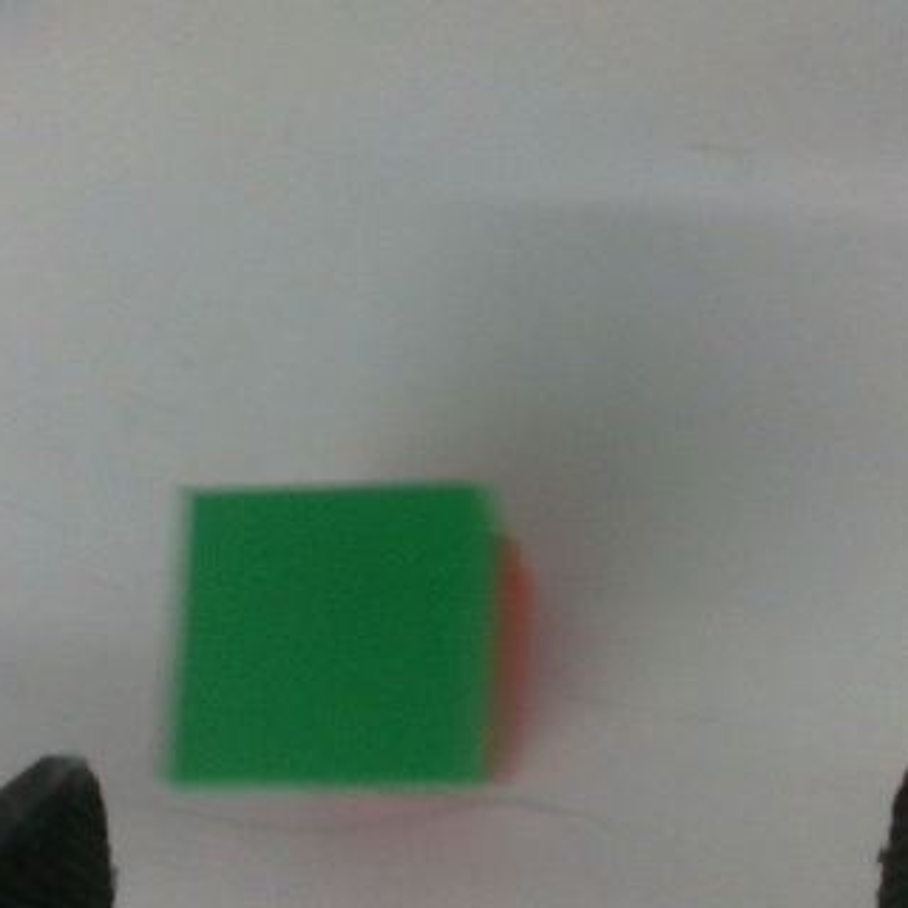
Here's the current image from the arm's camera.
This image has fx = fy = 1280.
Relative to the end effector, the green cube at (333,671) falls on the left.
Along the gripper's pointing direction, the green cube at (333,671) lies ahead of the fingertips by 0.081 m.
